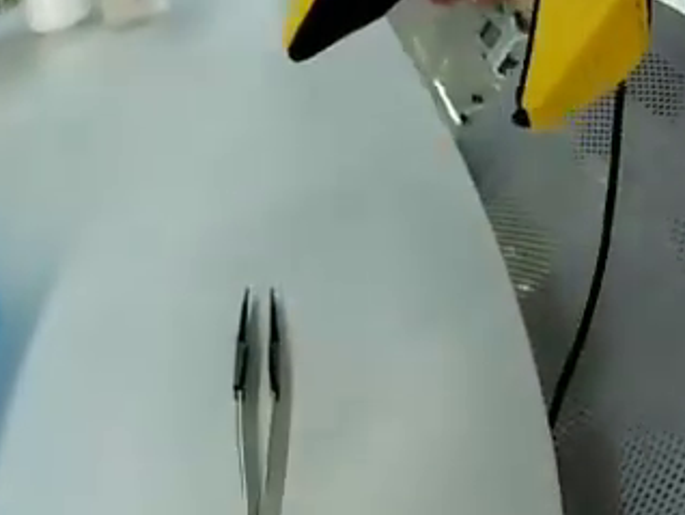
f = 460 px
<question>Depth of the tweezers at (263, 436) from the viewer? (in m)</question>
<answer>0.138 m.</answer>
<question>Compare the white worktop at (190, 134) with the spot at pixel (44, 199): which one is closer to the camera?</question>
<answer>The spot at pixel (44, 199).</answer>
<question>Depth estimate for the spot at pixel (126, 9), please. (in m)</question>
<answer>0.459 m.</answer>
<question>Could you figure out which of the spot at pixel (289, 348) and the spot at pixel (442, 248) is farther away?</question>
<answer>The spot at pixel (442, 248).</answer>
